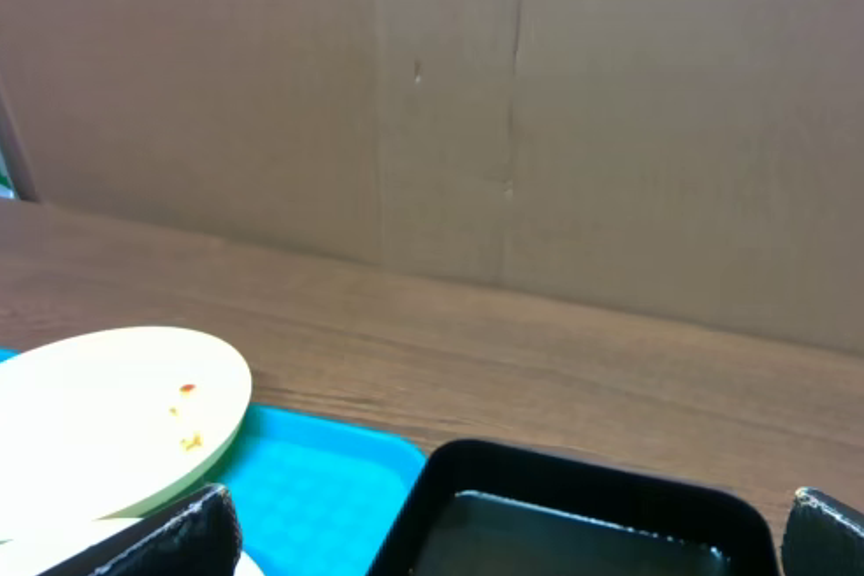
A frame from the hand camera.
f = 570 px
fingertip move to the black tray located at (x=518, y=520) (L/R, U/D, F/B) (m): right 0.005; down 0.181; forward 0.181
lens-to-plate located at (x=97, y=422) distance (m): 0.377
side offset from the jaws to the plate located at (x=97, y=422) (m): left 0.276
